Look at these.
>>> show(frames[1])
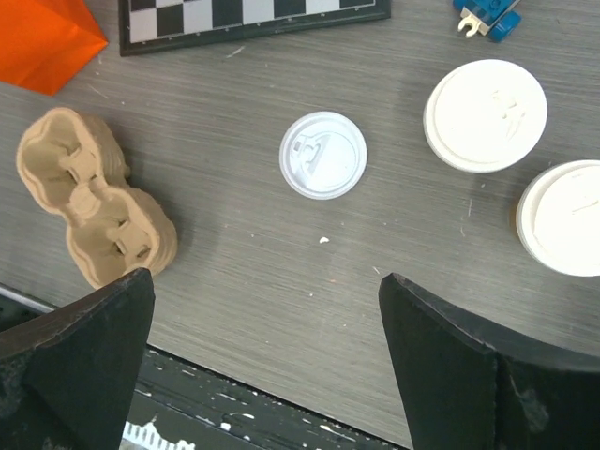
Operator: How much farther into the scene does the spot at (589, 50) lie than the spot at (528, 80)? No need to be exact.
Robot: 0.08 m
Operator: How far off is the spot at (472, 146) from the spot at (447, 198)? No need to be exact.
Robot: 0.11 m
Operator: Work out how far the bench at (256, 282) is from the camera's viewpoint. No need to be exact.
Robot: 0.47 m
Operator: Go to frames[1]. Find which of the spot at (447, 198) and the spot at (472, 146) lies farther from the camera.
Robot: the spot at (447, 198)
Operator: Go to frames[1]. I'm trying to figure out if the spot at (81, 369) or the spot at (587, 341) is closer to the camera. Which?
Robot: the spot at (81, 369)
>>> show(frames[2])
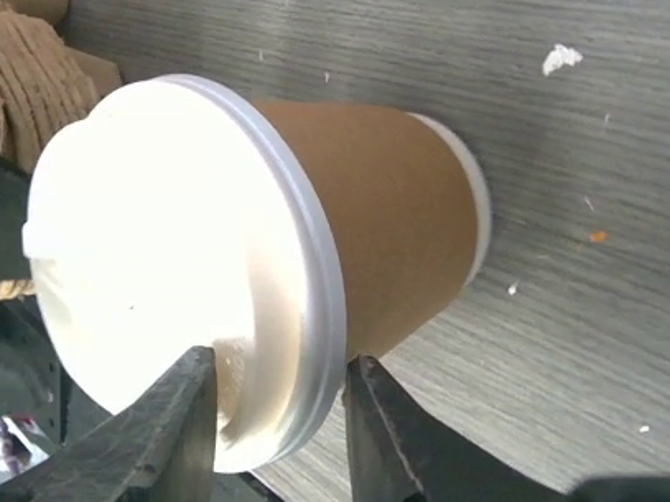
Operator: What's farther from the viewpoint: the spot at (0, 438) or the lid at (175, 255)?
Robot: the spot at (0, 438)
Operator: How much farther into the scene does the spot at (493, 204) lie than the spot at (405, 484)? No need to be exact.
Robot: 0.12 m
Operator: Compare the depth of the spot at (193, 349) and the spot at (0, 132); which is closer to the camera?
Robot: the spot at (193, 349)
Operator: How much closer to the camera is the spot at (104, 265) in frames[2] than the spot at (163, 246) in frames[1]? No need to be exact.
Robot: 0.26 m
